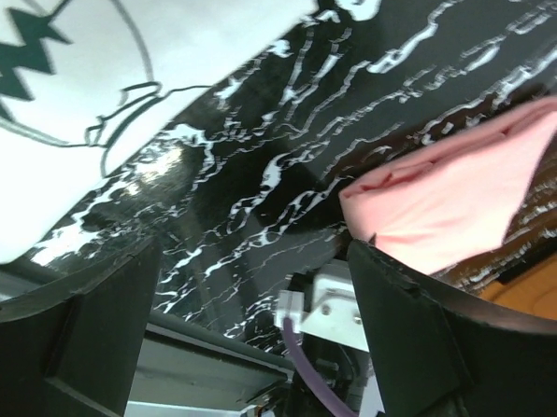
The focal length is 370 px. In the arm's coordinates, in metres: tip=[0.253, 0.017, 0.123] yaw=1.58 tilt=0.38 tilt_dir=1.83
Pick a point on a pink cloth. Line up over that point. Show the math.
Pink cloth: pixel (439, 206)
Going straight down, the gripper lands at: (191, 107)
Error right in the image ≈ 0.226 m
Error up in the image ≈ -0.137 m
Image right, in the arm's axes = (cos(yaw), sin(yaw)) = (cos(1.58), sin(1.58)) = (-0.009, 1.000)
Image up, in the arm's axes = (-sin(yaw), cos(yaw)) = (-1.000, -0.009)
Move = error right · image right + error up · image up = 0.226 · (-0.009, 1.000) + (-0.137) · (-1.000, -0.009) = (0.135, 0.227) m
Goal = tip + move = (0.253, 0.017) + (0.135, 0.227) = (0.388, 0.244) m
Distance to move = √(0.135² + 0.227²) = 0.264 m
Lined up before moving (within 0.02 m)? 0.264 ≥ 0.02, so no
